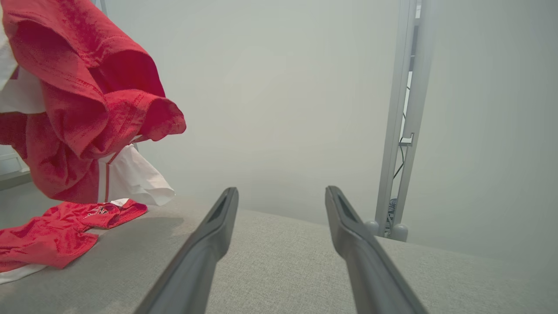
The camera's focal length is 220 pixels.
Which object lies further away from the lens, the point at <209, 16> or the point at <334, 279>? -> the point at <209, 16>
Give a pixel on the table, and its distance along the optical axis in metres. If it isn't there, say "skip". -> <283, 262>, 0.293 metres
